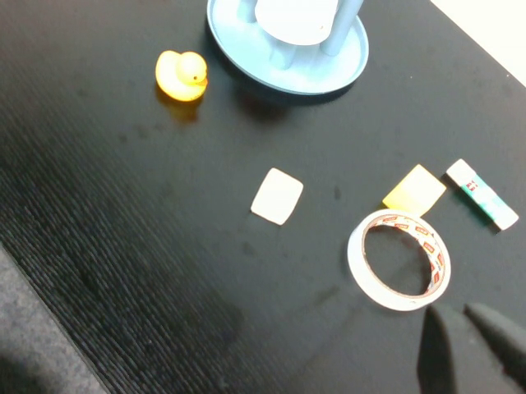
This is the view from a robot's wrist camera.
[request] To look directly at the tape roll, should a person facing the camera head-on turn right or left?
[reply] left
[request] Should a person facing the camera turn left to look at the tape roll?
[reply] yes
